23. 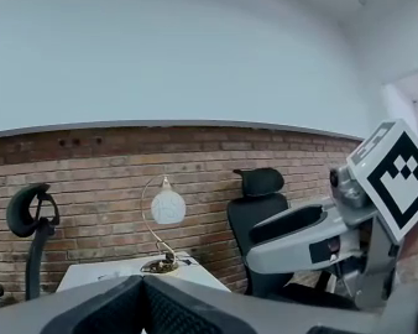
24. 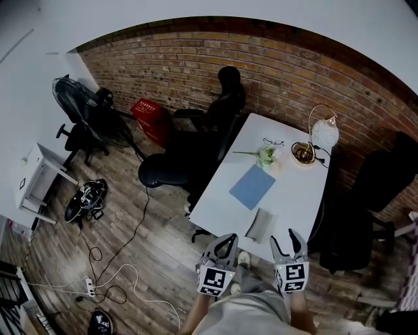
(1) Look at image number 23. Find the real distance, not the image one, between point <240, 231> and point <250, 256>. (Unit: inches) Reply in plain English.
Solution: The vector from point <240, 231> to point <250, 256> has a length of 30.3 inches.
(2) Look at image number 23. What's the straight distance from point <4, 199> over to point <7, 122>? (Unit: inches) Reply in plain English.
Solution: Going straight from point <4, 199> to point <7, 122> covers 15.7 inches.
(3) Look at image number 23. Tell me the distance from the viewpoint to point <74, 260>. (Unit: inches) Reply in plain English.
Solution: The estimated depth of point <74, 260> from the camera is 27.0 inches.
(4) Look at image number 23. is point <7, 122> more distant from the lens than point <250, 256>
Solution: Yes.
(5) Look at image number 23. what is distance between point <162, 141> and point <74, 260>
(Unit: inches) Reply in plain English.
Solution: The distance of point <162, 141> from point <74, 260> is about 31.0 inches.
